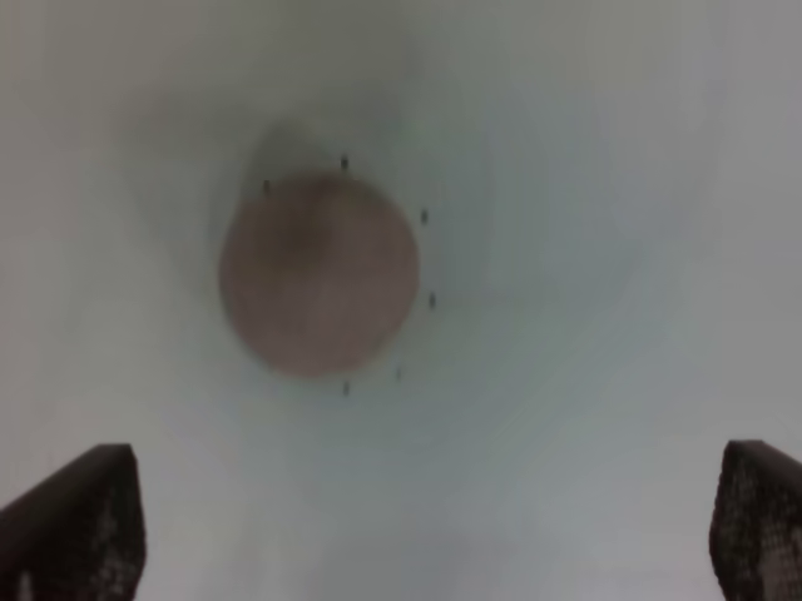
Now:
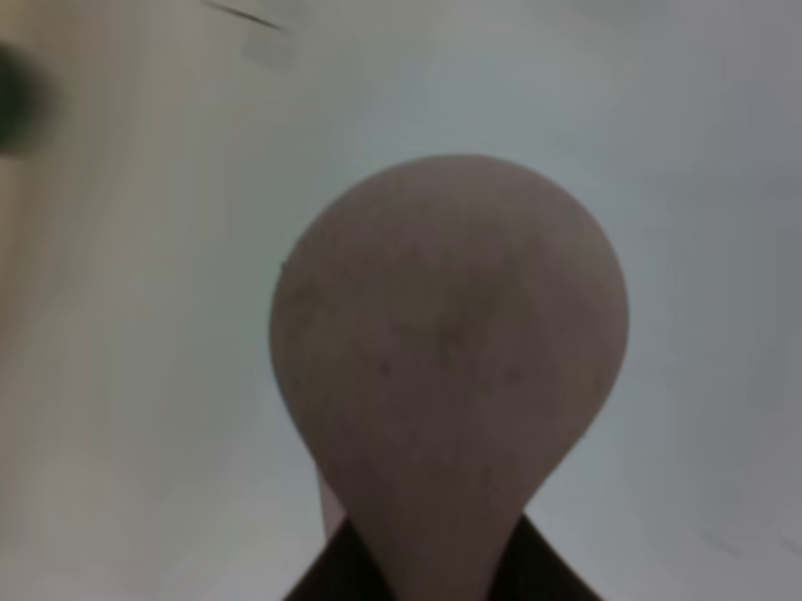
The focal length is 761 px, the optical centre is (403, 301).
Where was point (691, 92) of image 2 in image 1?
out of view
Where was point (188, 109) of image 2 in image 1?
out of view
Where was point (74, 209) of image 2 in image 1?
out of view
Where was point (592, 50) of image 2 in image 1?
out of view
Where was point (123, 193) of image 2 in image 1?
out of view
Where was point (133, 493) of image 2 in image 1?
out of view
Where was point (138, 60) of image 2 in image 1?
out of view
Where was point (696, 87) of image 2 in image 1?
out of view
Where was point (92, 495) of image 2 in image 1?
out of view
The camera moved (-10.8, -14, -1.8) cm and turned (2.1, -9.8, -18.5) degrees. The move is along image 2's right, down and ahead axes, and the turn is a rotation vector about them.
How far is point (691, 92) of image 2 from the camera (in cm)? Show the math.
Same point in image 1: out of view, so can't triangulate
Depth by eye ≈ 32.0 cm
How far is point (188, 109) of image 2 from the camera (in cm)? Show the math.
Same point in image 1: out of view, so can't triangulate
Depth by eye ≈ 35.0 cm
